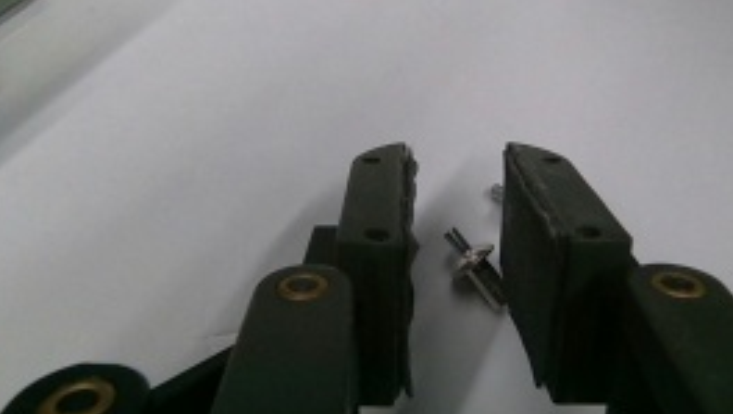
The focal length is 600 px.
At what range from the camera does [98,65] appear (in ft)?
0.412

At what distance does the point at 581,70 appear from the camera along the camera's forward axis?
0.447 ft

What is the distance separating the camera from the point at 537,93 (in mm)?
132

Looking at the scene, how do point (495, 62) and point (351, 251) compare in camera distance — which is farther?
point (495, 62)

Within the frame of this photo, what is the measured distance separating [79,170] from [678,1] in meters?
0.145

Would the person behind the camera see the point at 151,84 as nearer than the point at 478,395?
No

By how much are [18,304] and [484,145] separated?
9.0 cm

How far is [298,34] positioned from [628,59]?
0.255 ft

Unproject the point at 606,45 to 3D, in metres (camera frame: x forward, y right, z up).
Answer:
(0.140, 0.058, 0.039)

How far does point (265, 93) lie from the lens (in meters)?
0.126

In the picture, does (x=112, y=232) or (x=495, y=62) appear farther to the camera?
(x=495, y=62)

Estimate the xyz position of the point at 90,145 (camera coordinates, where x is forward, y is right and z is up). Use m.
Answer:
(0.118, -0.052, 0.012)

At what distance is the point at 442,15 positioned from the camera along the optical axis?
13.9 cm

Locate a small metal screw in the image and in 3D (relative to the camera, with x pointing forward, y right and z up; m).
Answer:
[470, 265], at (0.110, 0.019, -0.011)

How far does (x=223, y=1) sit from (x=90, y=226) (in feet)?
0.187

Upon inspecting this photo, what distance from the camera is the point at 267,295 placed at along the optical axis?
0.064 metres

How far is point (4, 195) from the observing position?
0.370ft

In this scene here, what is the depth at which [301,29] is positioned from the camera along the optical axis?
0.134m
